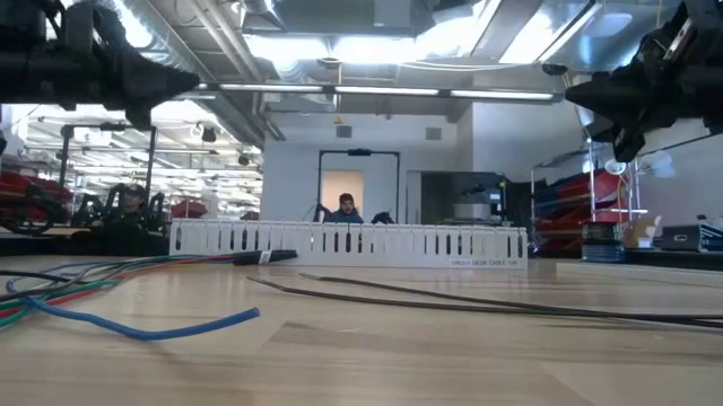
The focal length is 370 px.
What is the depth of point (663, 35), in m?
0.400
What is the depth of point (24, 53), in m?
0.375
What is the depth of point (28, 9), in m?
0.388
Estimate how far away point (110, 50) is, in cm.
38.7
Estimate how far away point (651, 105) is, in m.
0.410
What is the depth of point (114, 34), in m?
0.433
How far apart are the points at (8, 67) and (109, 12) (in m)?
0.112
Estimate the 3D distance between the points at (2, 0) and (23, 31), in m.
0.029
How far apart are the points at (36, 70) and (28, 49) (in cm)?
2.9
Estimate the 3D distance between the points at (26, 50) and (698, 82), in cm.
67.5
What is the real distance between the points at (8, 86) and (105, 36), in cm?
10.7
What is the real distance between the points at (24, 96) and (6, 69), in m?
0.028
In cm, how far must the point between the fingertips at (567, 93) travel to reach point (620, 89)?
5.0
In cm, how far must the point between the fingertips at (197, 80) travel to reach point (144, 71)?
5.4
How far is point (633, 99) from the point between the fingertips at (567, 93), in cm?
6.2
